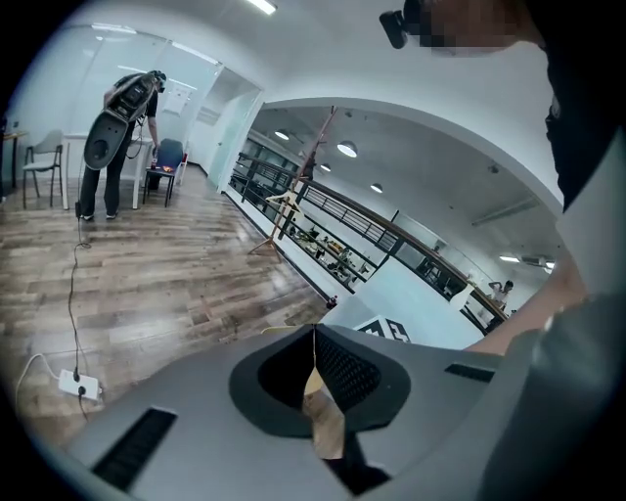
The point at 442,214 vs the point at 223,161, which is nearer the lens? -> I'd say the point at 223,161.
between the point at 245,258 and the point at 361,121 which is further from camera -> Probably the point at 361,121.
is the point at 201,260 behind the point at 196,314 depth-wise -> yes
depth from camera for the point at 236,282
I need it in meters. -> 1.12 metres, roughly.
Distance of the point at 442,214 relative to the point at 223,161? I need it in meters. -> My estimate is 7.34 metres.
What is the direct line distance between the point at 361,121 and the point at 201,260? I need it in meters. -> I'd say 5.04 metres.
